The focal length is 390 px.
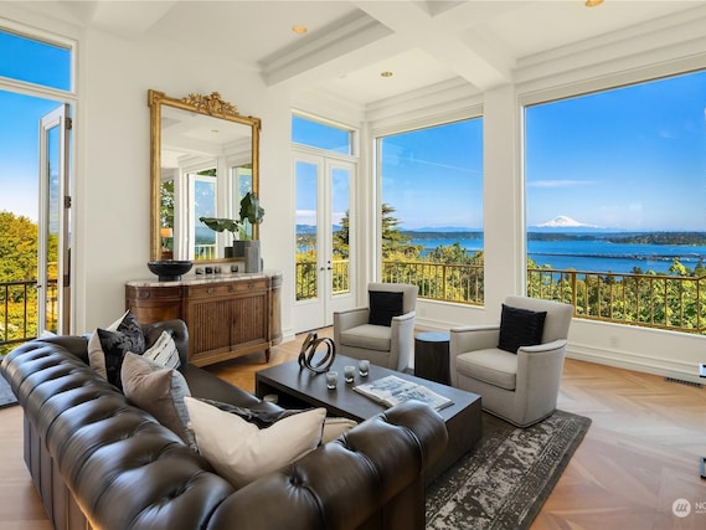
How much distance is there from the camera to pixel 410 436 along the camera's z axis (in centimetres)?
116

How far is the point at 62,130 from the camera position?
11.5 feet

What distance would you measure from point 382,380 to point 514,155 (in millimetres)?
3291

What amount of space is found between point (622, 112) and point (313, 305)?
4495mm

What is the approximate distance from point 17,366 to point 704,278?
5267 mm

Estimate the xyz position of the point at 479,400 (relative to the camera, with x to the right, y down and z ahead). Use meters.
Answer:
(0.76, 0.81, 2.33)

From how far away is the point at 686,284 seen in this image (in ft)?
12.8

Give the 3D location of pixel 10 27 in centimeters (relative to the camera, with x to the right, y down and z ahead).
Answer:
(-272, -188, 322)

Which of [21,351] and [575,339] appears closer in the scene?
[21,351]

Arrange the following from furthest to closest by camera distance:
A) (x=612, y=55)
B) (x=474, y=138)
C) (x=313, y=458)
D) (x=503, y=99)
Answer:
(x=474, y=138), (x=503, y=99), (x=612, y=55), (x=313, y=458)

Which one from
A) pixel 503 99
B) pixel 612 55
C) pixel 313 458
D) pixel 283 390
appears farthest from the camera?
pixel 503 99

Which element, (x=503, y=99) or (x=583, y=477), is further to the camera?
(x=503, y=99)

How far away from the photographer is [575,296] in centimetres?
468

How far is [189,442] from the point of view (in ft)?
4.36

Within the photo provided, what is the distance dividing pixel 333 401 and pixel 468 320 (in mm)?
3463

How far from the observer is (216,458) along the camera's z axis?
106 centimetres

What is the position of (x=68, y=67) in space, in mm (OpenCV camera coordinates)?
(-2474, -1721, 3516)

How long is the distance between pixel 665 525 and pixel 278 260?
4189mm

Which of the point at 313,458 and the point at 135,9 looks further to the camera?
the point at 135,9

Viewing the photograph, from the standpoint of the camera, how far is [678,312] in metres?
3.93

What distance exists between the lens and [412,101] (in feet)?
18.2

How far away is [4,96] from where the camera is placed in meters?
4.48

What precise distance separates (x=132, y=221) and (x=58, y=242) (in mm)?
604
